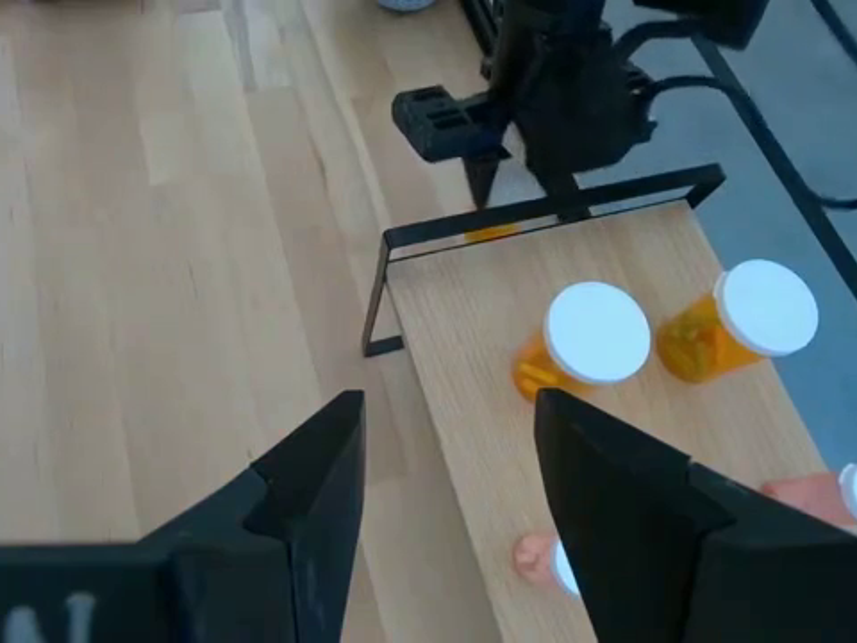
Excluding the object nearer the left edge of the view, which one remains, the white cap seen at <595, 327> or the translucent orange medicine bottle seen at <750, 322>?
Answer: The translucent orange medicine bottle
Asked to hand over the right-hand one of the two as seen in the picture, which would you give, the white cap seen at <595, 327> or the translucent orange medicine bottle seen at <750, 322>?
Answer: The translucent orange medicine bottle
